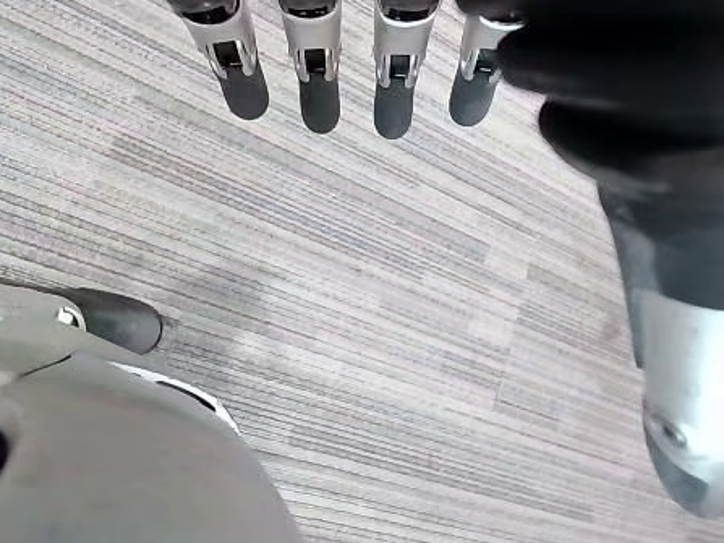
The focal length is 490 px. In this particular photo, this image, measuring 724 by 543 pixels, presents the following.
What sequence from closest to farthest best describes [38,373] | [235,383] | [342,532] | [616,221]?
[616,221] → [38,373] → [235,383] → [342,532]

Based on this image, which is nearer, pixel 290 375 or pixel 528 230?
pixel 290 375

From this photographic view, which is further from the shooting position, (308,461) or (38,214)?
(308,461)

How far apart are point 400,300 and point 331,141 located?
22.7cm

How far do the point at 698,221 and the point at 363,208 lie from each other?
1.910ft

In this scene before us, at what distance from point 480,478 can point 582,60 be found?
728 mm

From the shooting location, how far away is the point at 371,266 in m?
0.644

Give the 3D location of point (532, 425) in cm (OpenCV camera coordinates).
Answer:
(25.3, 22.7, 73.9)

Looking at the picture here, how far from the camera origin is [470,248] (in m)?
0.702

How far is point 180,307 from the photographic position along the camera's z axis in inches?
21.87

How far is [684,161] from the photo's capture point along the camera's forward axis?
5.9 centimetres

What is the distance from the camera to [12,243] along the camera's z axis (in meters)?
0.500

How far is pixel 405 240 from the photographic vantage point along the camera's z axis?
66.3cm

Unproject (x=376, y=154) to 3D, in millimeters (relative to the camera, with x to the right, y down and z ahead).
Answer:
(20, -155, 647)

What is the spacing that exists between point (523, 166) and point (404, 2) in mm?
669

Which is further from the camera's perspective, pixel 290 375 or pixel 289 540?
pixel 290 375

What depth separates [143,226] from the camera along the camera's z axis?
54.2cm

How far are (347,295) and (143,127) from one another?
0.305 metres

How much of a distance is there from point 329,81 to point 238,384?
477 mm

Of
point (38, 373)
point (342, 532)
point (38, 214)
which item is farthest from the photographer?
point (342, 532)

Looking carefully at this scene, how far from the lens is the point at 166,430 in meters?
0.154

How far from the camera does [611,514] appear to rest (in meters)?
0.798

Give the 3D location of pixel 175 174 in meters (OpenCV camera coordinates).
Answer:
(-0.208, -0.109, 0.553)
